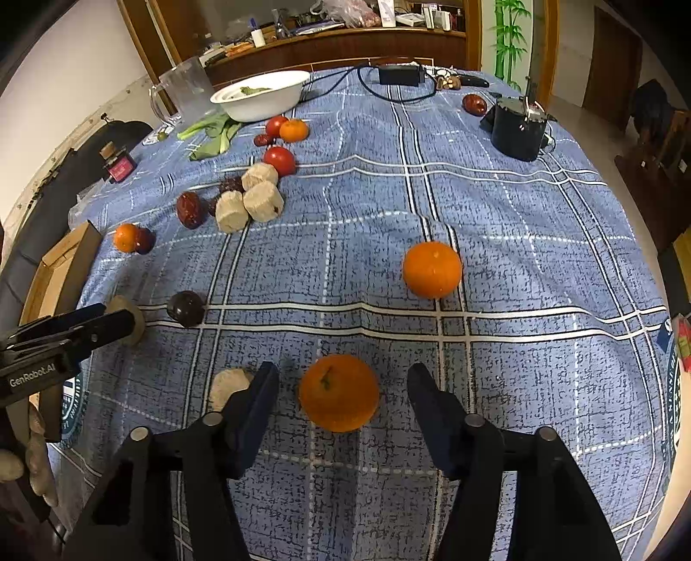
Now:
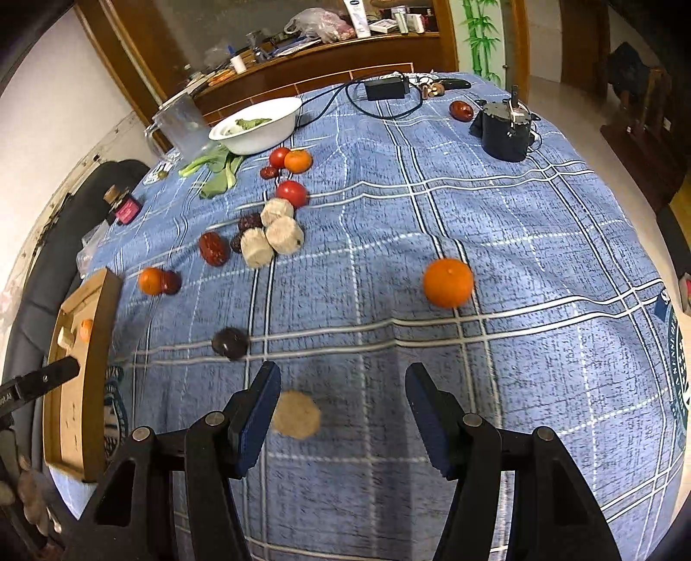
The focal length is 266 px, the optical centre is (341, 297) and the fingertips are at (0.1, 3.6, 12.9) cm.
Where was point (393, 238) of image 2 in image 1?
[377, 215]
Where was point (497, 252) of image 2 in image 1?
[493, 245]
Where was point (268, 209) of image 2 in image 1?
[251, 172]
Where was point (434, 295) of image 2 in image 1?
[414, 282]
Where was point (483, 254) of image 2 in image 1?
[477, 244]
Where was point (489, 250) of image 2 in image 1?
[484, 241]
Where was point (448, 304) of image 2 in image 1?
[429, 294]
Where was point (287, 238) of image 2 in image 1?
[264, 203]
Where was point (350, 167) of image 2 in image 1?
[346, 141]
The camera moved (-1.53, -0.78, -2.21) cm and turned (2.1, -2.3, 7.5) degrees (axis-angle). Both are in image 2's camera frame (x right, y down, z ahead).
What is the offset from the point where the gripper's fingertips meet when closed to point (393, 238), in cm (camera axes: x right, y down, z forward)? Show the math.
In image 1: (377, 215)
Lens distortion: too large to triangulate
Estimated depth ≈ 19.3 cm
Right of the camera ≈ 3.9 cm
Down from the camera ≈ -4.4 cm
Offset = (right, down, depth) − fingertips = (3.9, -4.4, 19.3) − (0.1, 3.6, 12.9) = (3.8, -8.0, 6.4) cm
Would the fingertips close on that exact spot? no
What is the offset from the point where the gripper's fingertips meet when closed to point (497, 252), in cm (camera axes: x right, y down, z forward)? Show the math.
In image 1: (493, 245)
Lens distortion: too large to triangulate
Estimated depth ≈ 16.1 cm
Right of the camera ≈ 10.9 cm
Down from the camera ≈ -3.2 cm
Offset = (right, down, depth) − fingertips = (10.9, -3.2, 16.1) − (0.1, 3.6, 12.9) = (10.8, -6.8, 3.2) cm
Would the fingertips close on that exact spot? no
